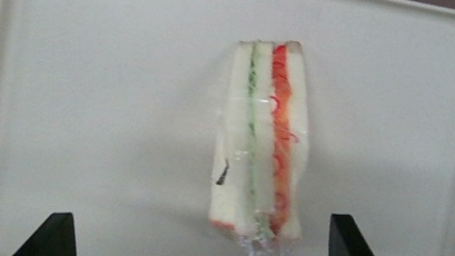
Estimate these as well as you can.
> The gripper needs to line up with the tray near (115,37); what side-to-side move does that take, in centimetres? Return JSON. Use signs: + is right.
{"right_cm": -7.7}
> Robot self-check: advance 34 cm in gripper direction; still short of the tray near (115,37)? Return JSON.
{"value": false}
